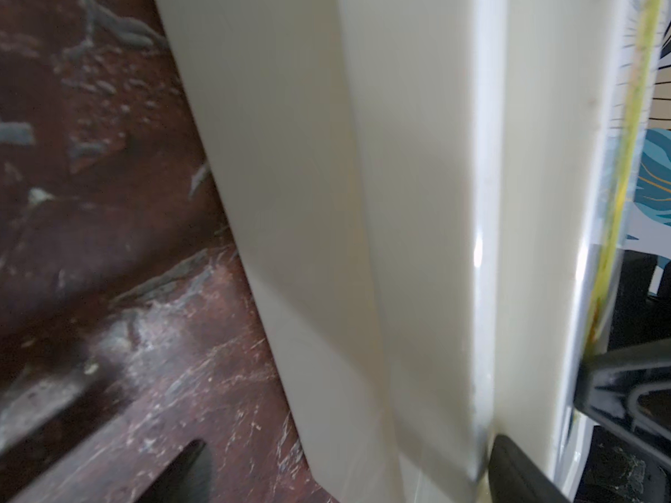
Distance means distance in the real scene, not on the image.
> How far is the spot at x=104, y=132 from the spot at x=173, y=409? Roughly is fine.
Roughly 8 cm.
> Need depth of the spot at x=28, y=237 from the camera. Roughly is fine.
Roughly 8 cm.
> Distance of the spot at x=180, y=491 from the lens? Roughly is fine.
Roughly 8 cm.
> How much distance separates the camera from the spot at x=575, y=499? Roughly is fine.
Roughly 30 cm.
> Which one is deeper in the image, the spot at x=224, y=284 or the spot at x=496, y=380?
The spot at x=224, y=284.
